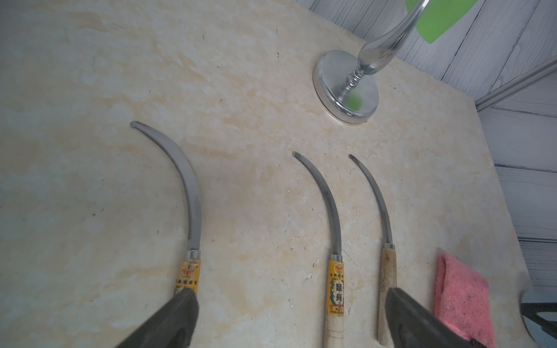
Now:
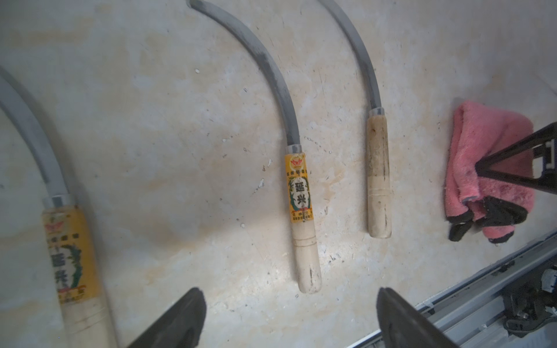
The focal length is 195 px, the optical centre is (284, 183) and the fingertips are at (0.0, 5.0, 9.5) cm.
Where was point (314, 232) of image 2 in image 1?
[343, 327]
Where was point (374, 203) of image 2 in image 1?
[384, 315]
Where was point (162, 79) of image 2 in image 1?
[268, 190]
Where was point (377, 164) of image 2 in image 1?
[389, 284]
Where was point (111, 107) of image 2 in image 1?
[236, 199]
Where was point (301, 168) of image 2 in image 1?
[341, 273]
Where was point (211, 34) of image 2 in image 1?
[301, 172]
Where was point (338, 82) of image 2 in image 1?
[366, 218]
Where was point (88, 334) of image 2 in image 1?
out of view
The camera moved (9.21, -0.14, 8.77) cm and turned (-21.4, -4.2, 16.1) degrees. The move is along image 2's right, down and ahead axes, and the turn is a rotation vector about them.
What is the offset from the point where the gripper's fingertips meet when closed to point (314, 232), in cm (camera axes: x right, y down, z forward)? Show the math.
Same point in image 1: (343, 327)
Lens distortion: small
Without the rotation = (343, 327) rotated by (21.4, 4.2, -16.1) degrees = (372, 219)
Parallax in x = 372 − 314 = 58 px
Pixels from centre = 372 − 284 = 88 px
Depth = (focal length × move right − pixels from centre × move ahead) ÷ parallax = (195 × 9.21 − 88 × 8.77) ÷ 58 = (1795.95 − 771.76) ÷ 58 = 1024.19 ÷ 58 = 17.7 cm
Right of the camera ≈ 2.7 cm
Down from the camera ≈ 4.1 cm
Offset = (right, down, depth) − fingertips = (2.7, 4.1, 17.7) − (0.0, 5.0, 9.5) = (2.7, -0.9, 8.2) cm
Between the fingers? no
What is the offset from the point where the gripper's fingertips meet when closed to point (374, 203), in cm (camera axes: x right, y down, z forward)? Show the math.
Same point in image 1: (384, 315)
Lens distortion: small
Without the rotation = (384, 315) rotated by (21.4, 4.2, -16.1) degrees = (408, 201)
Parallax in x = 408 − 374 = 34 px
Pixels from centre = 408 − 284 = 124 px
Depth = (focal length × move right − pixels from centre × move ahead) ÷ parallax = (195 × 9.21 − 124 × 8.77) ÷ 34 = (1795.95 − 1087.48) ÷ 34 = 708.47 ÷ 34 = 20.8 cm
Right of the camera ≈ 9.6 cm
Down from the camera ≈ 2.0 cm
Offset = (right, down, depth) − fingertips = (9.6, 2.0, 20.8) − (0.0, 5.0, 9.5) = (9.6, -3.0, 11.3) cm
Between the fingers? no
